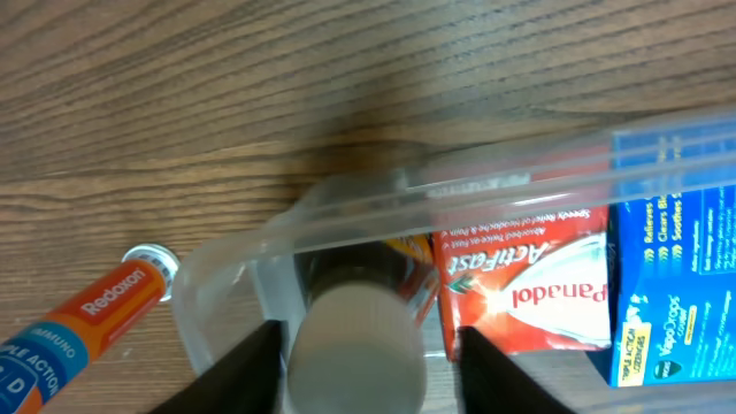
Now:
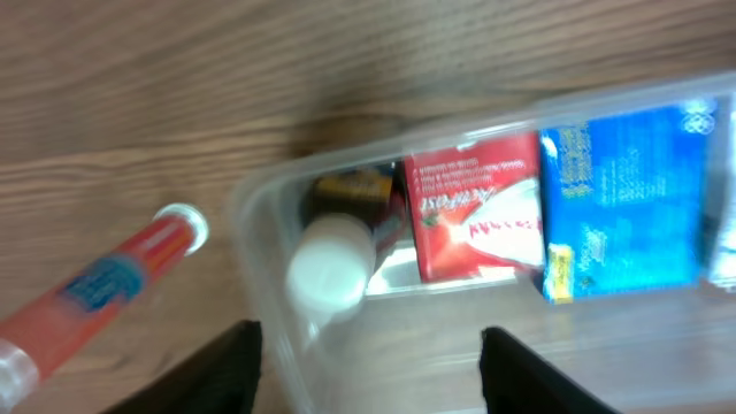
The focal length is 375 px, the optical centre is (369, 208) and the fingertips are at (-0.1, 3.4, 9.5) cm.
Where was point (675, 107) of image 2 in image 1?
out of view
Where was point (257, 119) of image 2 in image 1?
[243, 144]
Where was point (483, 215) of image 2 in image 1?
[532, 279]
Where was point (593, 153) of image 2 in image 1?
[689, 203]
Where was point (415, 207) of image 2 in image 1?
[442, 268]
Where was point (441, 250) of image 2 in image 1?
[473, 321]
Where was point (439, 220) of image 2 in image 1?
[473, 285]
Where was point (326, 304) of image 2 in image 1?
out of view
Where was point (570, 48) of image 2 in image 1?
[651, 60]
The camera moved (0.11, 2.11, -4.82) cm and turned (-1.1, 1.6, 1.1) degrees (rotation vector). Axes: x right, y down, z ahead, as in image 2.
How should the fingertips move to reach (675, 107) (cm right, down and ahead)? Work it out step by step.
In image 1: out of view, so can't triangulate
Depth ≈ 17.9 cm
Right of the camera ≈ 14.8 cm
Down from the camera ≈ -4.9 cm
From the fingertips = (right, down, depth) − fingertips = (14.8, -4.9, 17.9) − (-0.1, 3.4, 9.5) = (14.9, -8.3, 8.4) cm
Would closing now pinch that exact spot? no
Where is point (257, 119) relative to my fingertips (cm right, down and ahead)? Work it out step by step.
In image 1: (243, 144)
Lens distortion: small
Corrected for the turn = (243, 144) rotated by (1.1, -1.6, -1.1) degrees = (229, 138)
Shift in x = 229 − 257 = -28 px
Pixels from centre = 229 − 369 = -140 px
Depth = (focal length × move right − pixels from centre × move ahead) / shift = (375 × 0.11 − (-140) × (-4.82)) / (-28) = (41.25 − 674.8) / (-28) = -633.55 / (-28) = 22.6 cm
Right of the camera = (x − centre x) × depth / focal length = (257 − 369) × 22.6 / 375 = -6.7 cm
Down from the camera = (y − centre y) × depth / focal length = (119 − 208) × 22.6 / 375 = -5.4 cm
From the fingertips = (right, down, depth) − fingertips = (-6.7, -5.4, 22.6) − (-0.1, 3.4, 9.5) = (-6.6, -8.8, 13.1) cm
Would closing now pinch that exact spot? no
